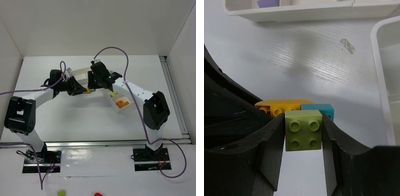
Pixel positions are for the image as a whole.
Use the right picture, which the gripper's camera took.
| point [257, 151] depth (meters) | 0.072 |
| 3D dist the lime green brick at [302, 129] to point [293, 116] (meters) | 0.014 |
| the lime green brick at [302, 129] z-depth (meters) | 0.132 |
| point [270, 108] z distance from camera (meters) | 0.168 |
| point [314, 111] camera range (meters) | 0.143 |
